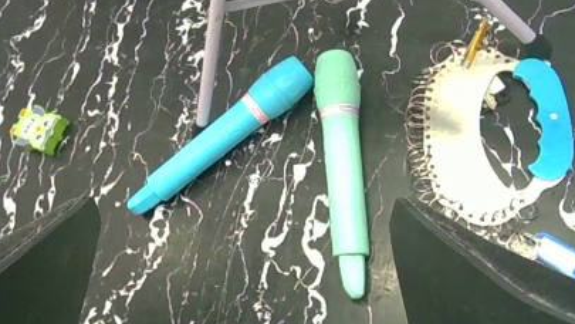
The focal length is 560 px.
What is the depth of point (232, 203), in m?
0.570
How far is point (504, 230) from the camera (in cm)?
46.5
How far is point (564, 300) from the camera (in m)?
0.079
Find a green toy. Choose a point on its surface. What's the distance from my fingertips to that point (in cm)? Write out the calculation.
Where the fingertips would meet: pixel (243, 210), depth ≈ 14.9 cm
Green toy: pixel (39, 130), depth ≈ 68.4 cm
Ahead = object depth - fingertip depth = 68.4 - 14.9 = 53.5 cm
Right of the fingertips ≈ -25.7 cm
Down from the fingertips ≈ -2.8 cm
Total distance = sqrt(ahead^2 + right^2 + down^2) = sqrt(53.5^2 + (-25.7)^2 + (-2.8)^2) = 59.4 cm
